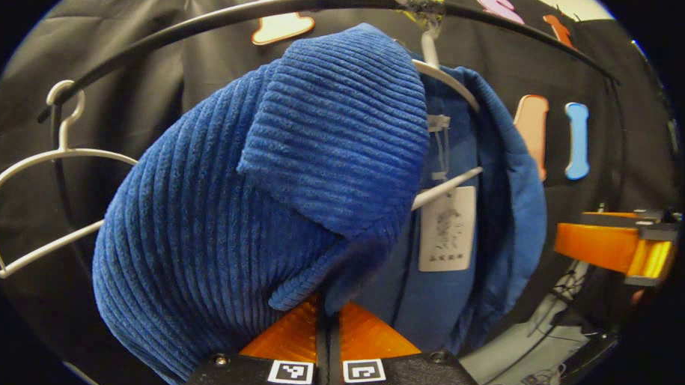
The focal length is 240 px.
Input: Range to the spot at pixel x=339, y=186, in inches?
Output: 2.8 in or so.
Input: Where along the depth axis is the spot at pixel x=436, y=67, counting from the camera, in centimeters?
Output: Estimated at 13.5 cm.
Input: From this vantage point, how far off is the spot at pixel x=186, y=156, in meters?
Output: Around 0.062 m.
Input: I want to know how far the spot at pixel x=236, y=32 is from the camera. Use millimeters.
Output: I'd estimate 471 mm.
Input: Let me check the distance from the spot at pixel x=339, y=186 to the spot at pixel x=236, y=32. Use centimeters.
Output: Best guess: 69.7 cm.
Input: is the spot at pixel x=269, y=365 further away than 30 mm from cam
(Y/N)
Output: Y.
